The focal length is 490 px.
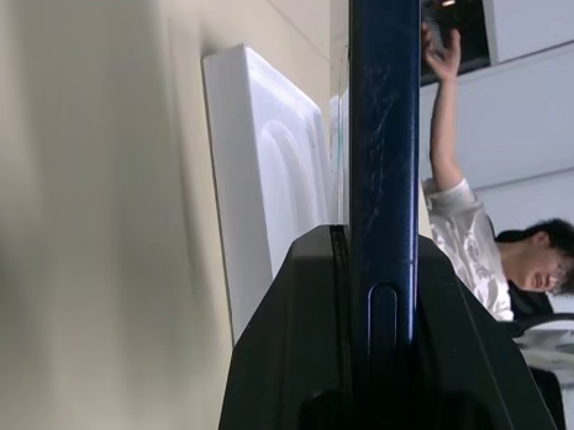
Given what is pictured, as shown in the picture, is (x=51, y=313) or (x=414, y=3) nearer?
(x=414, y=3)

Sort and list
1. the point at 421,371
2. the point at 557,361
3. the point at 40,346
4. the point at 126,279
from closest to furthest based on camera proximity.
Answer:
the point at 421,371
the point at 40,346
the point at 126,279
the point at 557,361

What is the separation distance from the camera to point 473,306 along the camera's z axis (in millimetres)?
71

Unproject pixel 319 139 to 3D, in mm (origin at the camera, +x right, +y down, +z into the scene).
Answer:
(22, -51, 327)

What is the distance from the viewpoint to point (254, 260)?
212 millimetres

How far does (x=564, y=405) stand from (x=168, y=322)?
15.8cm

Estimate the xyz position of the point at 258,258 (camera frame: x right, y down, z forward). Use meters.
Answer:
(-0.012, 0.019, 0.212)

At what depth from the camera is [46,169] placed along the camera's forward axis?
0.445 feet

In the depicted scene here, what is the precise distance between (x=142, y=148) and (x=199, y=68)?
0.213 ft

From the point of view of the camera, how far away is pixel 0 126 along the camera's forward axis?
12.6cm

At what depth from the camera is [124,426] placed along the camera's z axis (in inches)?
5.58

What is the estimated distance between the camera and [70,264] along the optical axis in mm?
136

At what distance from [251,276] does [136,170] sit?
0.070 metres

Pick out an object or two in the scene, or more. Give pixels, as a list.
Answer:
- person [496, 253]

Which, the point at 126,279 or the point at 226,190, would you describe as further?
the point at 226,190

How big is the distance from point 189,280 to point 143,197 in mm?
36

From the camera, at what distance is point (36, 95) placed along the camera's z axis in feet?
0.452

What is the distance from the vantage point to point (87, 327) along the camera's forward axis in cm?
13.7
